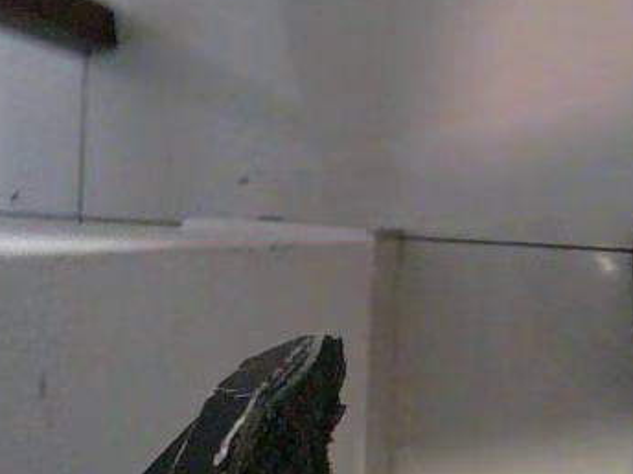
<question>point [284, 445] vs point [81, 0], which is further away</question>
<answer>Point [81, 0]</answer>
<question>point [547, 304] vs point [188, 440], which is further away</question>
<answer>Point [547, 304]</answer>
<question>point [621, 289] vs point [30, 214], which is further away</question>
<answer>Point [30, 214]</answer>
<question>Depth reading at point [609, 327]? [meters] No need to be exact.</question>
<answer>0.60 m</answer>
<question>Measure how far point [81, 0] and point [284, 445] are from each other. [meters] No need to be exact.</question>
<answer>0.64 m</answer>
